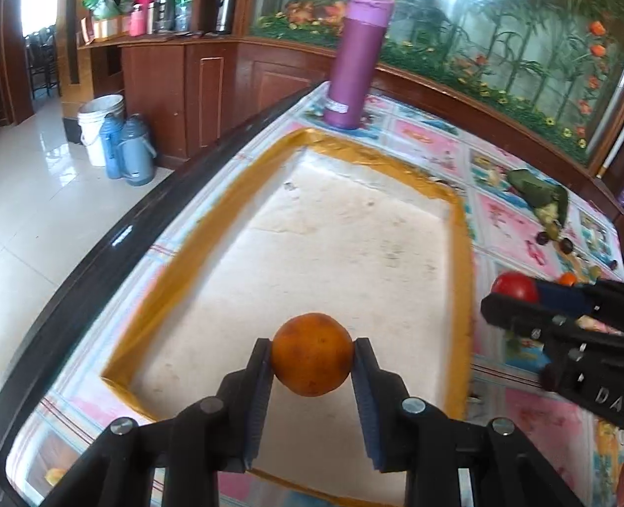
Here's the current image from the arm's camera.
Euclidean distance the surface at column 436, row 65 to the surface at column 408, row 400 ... 136.9 cm
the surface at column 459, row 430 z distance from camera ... 6.6 cm
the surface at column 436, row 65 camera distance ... 103.5 cm
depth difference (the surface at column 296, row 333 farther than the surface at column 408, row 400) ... 3.1 cm
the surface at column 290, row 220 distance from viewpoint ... 26.8 cm
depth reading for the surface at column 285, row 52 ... 110.8 cm
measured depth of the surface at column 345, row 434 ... 15.6 cm
